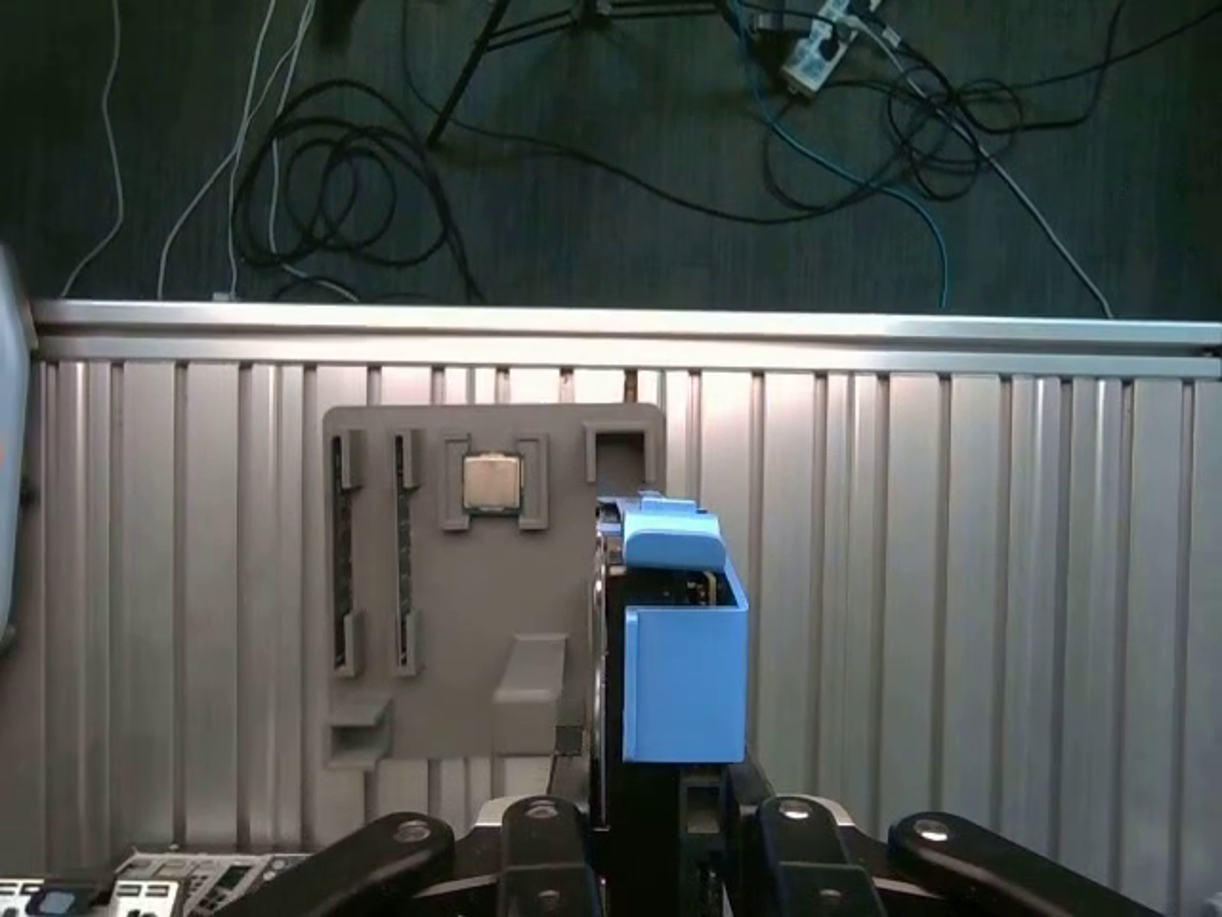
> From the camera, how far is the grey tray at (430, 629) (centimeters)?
46.3 centimetres
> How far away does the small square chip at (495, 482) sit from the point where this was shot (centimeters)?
45.2 centimetres
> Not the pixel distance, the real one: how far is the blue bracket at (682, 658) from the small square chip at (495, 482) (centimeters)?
34.7 centimetres
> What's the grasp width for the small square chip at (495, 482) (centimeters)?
3.4 centimetres
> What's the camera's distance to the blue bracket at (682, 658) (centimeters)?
11.4 centimetres
